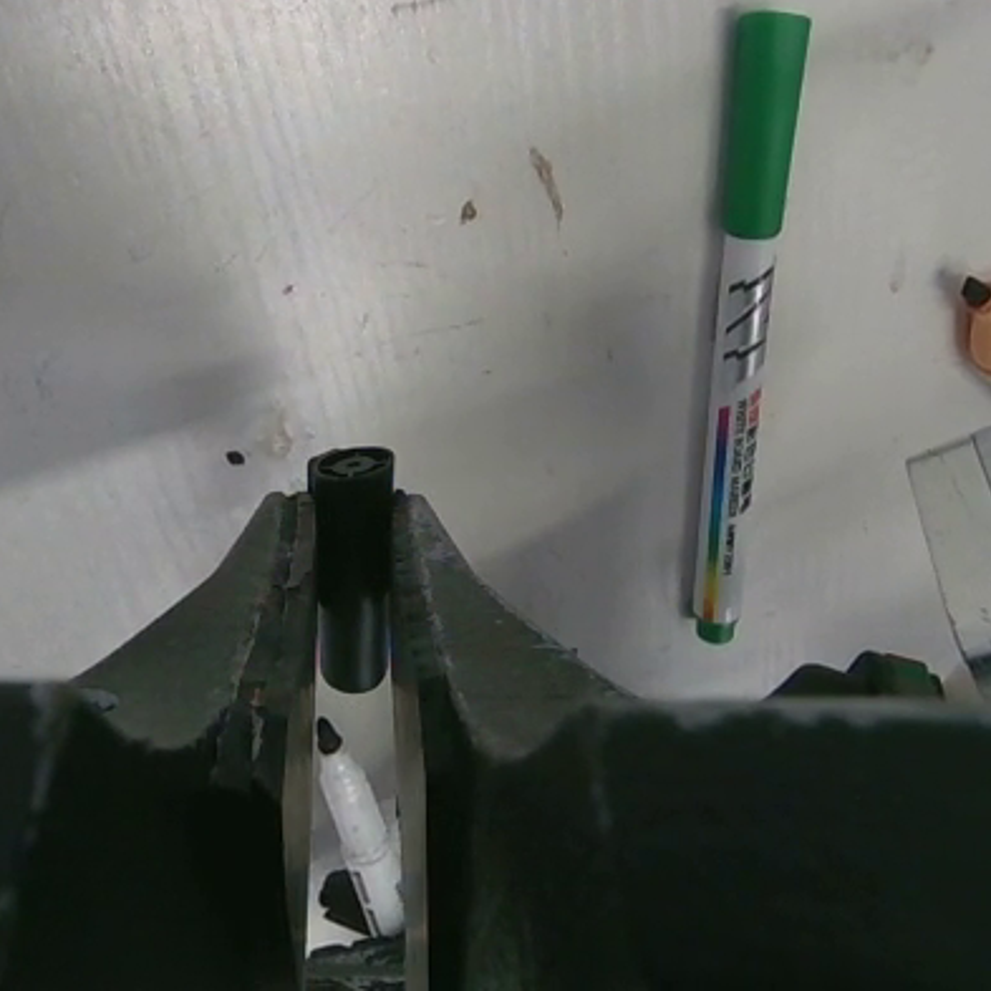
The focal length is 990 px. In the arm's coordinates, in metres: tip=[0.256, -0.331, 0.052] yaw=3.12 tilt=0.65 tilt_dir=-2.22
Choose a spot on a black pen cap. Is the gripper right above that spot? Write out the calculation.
Black pen cap: at (356, 566)
Spot straight below the gripper: (283, 433)
Offset right in the picture ≈ -0.005 m (measured parallel to the ground, though from here the point appears right of the landing spot)
Offset up in the picture ≈ -0.001 m
Picture right, in the arm's axes = (cos(yaw), sin(yaw)) = (cos(3.12), sin(3.12)) = (-1.000, 0.022)
Picture up, in the arm's axes = (-sin(yaw), cos(yaw)) = (-0.022, -1.000)
Move = offset right × picture right + offset up × picture up = -0.005 × (-1.000, 0.022) + (-0.001) × (-0.022, -1.000) = (0.005, 0.001) m
Target = tip + move = (0.256, -0.331) + (0.005, 0.001) = (0.261, -0.330) m
Distance to move = √(0.005² + 0.001²) = 0.005 m
Lined up (within 0.02 m)? 0.005 < 0.02, so yes
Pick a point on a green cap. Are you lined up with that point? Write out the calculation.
Green cap: at (765, 127)
Spot straight below the gripper: (283, 433)
Offset right in the picture ≈ 0.091 m
Offset up in the picture ≈ 0.051 m
Picture right, in the arm's axes = (cos(yaw), sin(yaw)) = (cos(3.12), sin(3.12)) = (-1.000, 0.022)
Picture up, in the arm's axes = (-sin(yaw), cos(yaw)) = (-0.022, -1.000)
Move = offset right × picture right + offset up × picture up = 0.091 × (-1.000, 0.022) + 0.051 × (-0.022, -1.000) = (-0.092, -0.049) m
Target = tip + move = (0.256, -0.331) + (-0.092, -0.049) = (0.164, -0.380) m
Distance to move = √((-0.092)² + (-0.049)²) = 0.104 m
Lined up (within 0.02 m)? 0.104 ≥ 0.02, so no
